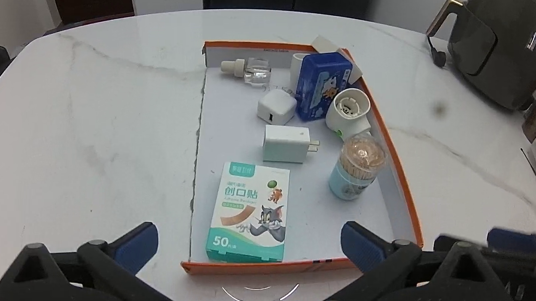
If the robot picked up the orange-rimmed cardboard tray @ 231,134, it would carry it to the blue box @ 324,72 by moving it to the right in the frame.
As the camera sees it, getting the white charger @ 288,144 to the blue box @ 324,72 takes a move of 0.045 metres right, 0.087 metres up and 0.006 metres forward.
For the blue box @ 324,72 versus the orange-rimmed cardboard tray @ 231,134 in the camera frame, the vertical direction is up.
